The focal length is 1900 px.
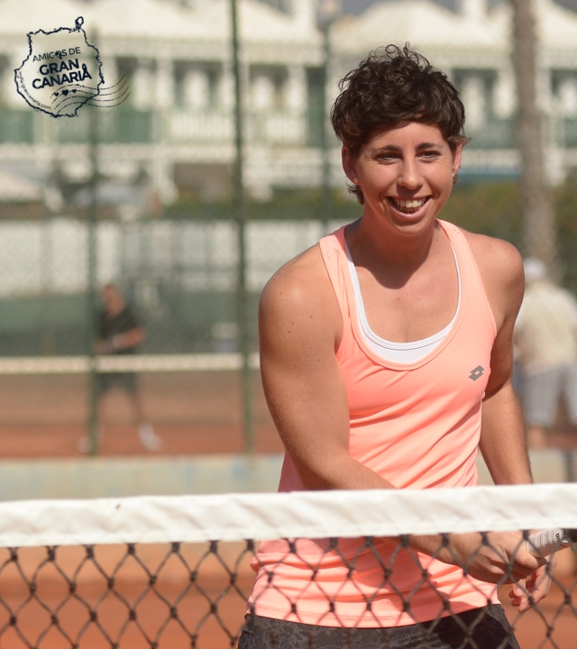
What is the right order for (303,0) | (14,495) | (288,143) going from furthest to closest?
(303,0) → (288,143) → (14,495)

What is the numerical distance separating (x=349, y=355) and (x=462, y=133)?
0.75 m

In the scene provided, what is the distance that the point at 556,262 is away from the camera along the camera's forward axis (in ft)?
49.8

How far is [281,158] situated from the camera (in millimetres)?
13836

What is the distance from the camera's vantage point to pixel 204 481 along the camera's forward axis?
1148 cm

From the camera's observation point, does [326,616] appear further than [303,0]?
No

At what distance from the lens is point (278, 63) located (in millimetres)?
13148

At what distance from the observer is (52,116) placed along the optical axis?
42.7 feet

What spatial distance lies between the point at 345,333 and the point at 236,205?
8.52m

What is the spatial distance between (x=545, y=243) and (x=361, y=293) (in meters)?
11.4

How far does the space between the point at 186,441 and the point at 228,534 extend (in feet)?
45.5

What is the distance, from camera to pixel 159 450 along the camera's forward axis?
16984mm

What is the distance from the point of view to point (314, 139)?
43.1 ft

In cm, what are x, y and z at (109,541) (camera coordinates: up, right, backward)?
(-42, -34, -364)

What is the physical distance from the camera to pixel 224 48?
1336cm

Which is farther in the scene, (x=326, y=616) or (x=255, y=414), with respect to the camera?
(x=255, y=414)

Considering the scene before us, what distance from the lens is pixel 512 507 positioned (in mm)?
3641

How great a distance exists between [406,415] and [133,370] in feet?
32.8

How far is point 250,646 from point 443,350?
0.71 metres

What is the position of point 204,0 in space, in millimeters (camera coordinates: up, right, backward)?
(5688, -1479, -33281)

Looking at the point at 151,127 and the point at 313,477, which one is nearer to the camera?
the point at 313,477

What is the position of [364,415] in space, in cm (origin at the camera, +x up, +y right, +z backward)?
(-18, 15, -382)

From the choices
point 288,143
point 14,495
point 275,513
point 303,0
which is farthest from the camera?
point 303,0
